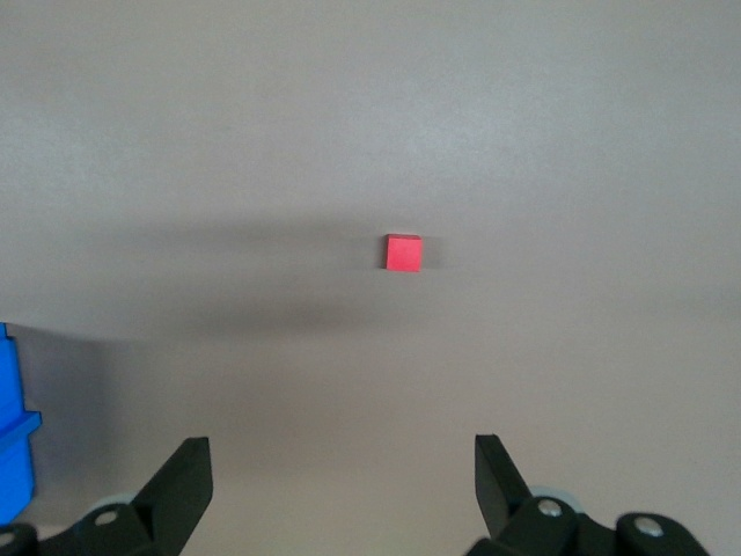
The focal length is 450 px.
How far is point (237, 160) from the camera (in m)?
0.485
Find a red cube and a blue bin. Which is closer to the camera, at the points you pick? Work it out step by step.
Red cube: pixel (405, 248), depth ~ 47.4 cm
Blue bin: pixel (19, 422), depth ~ 53.4 cm
Compare the depths: 47.4 < 53.4
Closer: red cube
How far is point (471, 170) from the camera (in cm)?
48.6
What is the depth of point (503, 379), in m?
0.541
